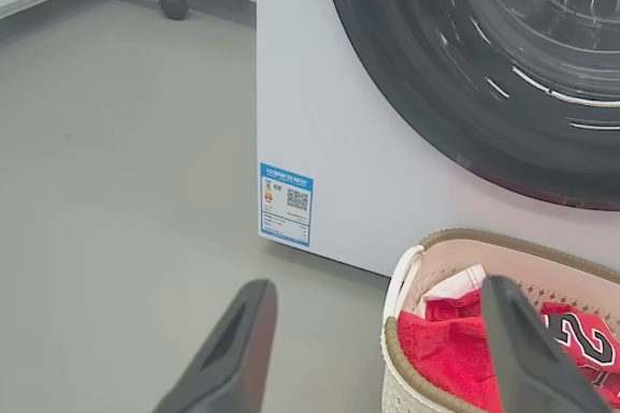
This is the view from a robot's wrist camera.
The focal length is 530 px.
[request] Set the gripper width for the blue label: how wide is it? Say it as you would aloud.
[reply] seven centimetres
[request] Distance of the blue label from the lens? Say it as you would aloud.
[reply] sixty-two centimetres
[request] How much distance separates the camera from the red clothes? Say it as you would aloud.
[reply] forty-nine centimetres
